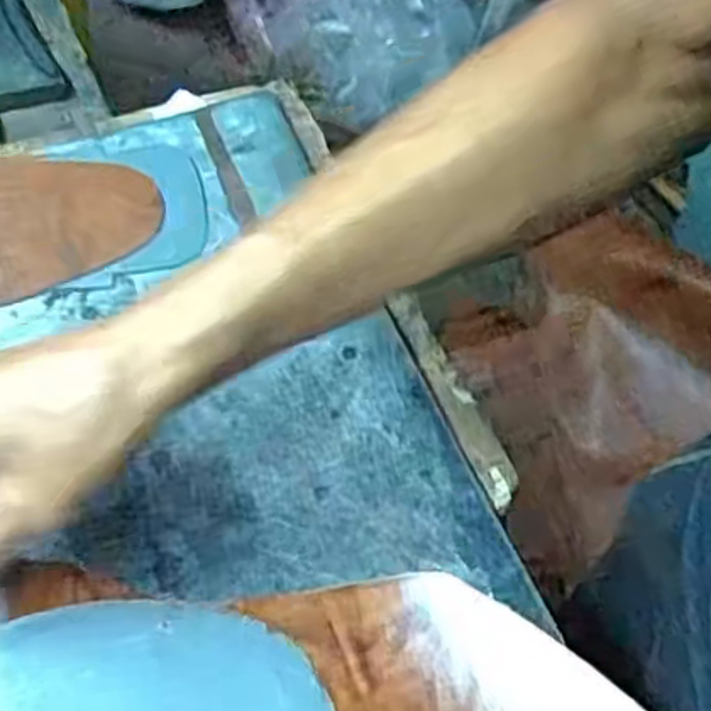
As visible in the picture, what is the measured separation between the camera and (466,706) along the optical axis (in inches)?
15.86

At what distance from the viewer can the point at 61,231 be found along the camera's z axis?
1.745ft

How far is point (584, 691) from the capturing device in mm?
399

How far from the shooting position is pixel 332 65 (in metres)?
1.797

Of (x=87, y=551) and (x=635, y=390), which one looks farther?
(x=635, y=390)

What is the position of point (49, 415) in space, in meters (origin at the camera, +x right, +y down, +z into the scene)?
(-0.106, 0.021, 0.340)

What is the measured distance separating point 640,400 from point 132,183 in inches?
44.50

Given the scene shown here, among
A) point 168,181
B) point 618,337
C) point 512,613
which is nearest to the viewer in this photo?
point 512,613

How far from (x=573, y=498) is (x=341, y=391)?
110.9 cm

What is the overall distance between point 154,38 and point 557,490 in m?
1.226

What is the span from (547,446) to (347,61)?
2.548 feet

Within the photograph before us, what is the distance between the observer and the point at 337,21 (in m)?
1.804

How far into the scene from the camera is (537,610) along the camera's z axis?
16.78 inches

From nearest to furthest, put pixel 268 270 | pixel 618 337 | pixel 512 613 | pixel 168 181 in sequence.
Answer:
pixel 268 270 → pixel 512 613 → pixel 168 181 → pixel 618 337

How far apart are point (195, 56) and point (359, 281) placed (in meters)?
1.835

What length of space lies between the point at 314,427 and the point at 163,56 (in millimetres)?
1758

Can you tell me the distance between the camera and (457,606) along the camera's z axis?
1.390 ft

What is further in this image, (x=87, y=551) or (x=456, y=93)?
(x=87, y=551)

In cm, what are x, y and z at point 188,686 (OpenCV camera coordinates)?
(-6.6, 12.9, 40.0)

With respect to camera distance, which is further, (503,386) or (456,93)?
(503,386)

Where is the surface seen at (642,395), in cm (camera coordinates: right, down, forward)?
(42.3, 5.5, 152.9)

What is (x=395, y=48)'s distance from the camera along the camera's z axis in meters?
1.721

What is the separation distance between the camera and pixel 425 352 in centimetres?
50.9
